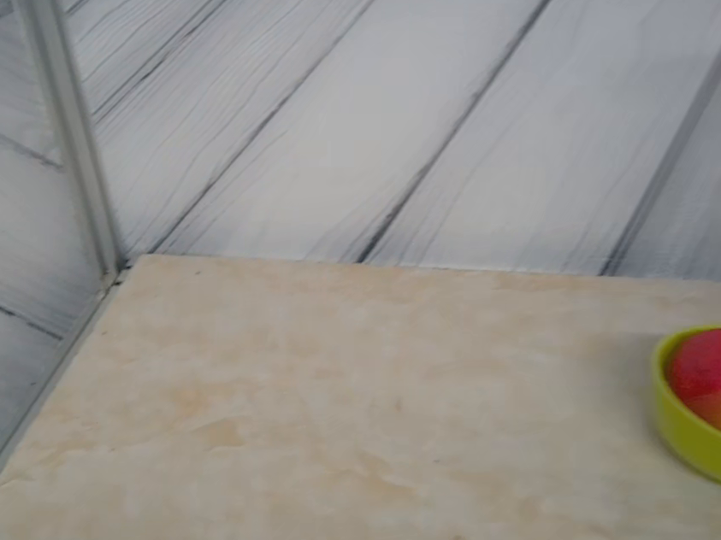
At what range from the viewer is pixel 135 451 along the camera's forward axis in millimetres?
372

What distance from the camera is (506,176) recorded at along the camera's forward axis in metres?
0.525

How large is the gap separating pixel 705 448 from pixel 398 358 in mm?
190

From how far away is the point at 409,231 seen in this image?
544 mm

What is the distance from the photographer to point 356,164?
51.3 centimetres

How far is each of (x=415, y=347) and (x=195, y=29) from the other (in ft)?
0.970

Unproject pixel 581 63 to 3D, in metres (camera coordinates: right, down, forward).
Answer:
(0.155, -0.141, 0.488)

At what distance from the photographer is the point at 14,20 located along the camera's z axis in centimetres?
43.5

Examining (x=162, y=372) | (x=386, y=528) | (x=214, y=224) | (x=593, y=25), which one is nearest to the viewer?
(x=386, y=528)

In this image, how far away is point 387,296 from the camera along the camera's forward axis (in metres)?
0.530

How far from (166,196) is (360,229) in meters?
0.182

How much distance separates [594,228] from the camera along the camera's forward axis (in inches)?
21.68

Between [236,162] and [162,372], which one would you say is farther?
[236,162]

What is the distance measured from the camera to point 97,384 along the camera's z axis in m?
0.422

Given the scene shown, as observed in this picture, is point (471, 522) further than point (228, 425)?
No

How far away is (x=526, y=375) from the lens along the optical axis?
0.456m

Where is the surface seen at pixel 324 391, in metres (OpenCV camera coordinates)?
(-0.029, 0.087, 0.430)

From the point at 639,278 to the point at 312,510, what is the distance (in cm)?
37.1

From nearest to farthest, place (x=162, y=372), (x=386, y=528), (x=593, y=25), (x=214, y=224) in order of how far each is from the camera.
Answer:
(x=386, y=528)
(x=162, y=372)
(x=593, y=25)
(x=214, y=224)

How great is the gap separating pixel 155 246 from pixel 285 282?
0.134m

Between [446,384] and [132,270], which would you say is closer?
[446,384]

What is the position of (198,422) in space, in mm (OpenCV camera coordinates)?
(-117, 105, 397)

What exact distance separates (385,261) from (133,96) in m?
0.265
